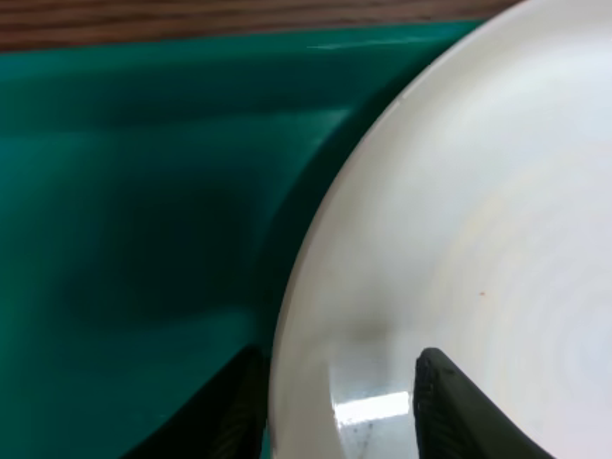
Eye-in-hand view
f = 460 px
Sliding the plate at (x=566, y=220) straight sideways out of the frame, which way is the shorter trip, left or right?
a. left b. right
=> b.
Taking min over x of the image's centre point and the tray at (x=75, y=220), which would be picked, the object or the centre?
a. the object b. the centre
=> a.
